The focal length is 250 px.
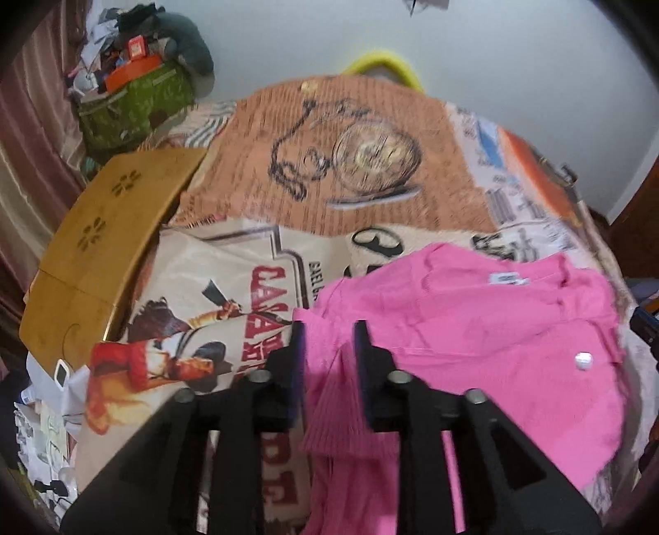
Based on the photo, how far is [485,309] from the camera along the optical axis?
18.0cm

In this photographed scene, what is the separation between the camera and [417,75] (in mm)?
882

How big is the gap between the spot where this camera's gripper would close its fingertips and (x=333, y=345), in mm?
45

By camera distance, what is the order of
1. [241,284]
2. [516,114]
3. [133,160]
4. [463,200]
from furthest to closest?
[516,114] > [133,160] > [463,200] > [241,284]

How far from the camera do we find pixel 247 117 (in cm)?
38.4

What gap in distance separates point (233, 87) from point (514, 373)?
1.50m

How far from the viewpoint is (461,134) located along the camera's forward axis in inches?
14.88

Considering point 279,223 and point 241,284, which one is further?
point 279,223

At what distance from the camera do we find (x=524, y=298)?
0.18m

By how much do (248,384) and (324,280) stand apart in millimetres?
191

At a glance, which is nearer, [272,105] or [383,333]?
[383,333]

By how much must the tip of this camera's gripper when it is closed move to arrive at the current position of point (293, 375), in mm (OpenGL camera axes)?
(-13, -4, 48)

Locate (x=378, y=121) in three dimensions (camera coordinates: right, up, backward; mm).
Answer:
(77, 235, -359)

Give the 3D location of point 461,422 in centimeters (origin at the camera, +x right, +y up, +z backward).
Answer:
(4.1, -4.9, -6.0)

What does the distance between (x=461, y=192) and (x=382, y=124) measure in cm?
16.8

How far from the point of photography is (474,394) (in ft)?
0.21

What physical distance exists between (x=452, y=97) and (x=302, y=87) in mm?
971

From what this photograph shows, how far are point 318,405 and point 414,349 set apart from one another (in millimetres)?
82

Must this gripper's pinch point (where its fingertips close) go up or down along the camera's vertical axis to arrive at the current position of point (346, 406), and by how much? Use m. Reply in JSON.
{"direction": "down", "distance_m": 0.048}

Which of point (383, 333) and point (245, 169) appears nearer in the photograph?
point (383, 333)

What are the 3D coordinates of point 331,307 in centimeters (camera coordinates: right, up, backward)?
(0.0, -3.3, -19.7)

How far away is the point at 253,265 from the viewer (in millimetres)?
270

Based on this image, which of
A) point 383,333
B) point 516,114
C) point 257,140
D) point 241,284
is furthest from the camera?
point 516,114

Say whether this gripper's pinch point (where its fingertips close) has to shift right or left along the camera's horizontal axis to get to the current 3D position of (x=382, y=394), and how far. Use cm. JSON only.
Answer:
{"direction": "right", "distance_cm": 1.7}

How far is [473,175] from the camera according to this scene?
325mm

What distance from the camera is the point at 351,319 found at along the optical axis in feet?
0.62

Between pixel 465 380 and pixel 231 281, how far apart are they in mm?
235
